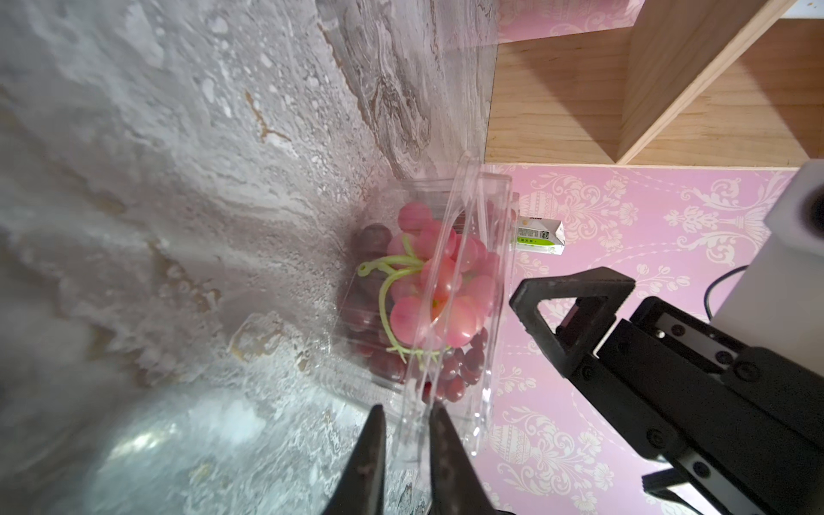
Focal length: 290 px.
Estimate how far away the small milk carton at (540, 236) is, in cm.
44.8
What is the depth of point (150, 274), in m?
0.071
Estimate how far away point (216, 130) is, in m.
0.082
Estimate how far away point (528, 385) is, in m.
0.712
